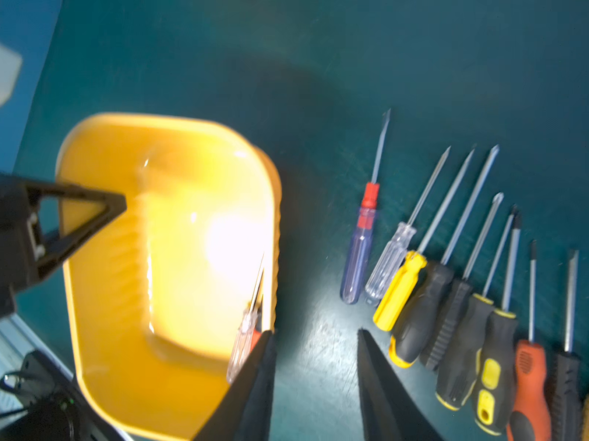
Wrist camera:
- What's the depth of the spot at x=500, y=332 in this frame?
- roughly 0.18 m
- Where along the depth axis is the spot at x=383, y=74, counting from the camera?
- roughly 0.22 m
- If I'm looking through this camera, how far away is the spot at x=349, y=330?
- roughly 0.24 m
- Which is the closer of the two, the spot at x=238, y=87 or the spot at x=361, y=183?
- the spot at x=361, y=183
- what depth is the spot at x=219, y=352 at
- roughly 0.27 m
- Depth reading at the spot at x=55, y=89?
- roughly 0.36 m
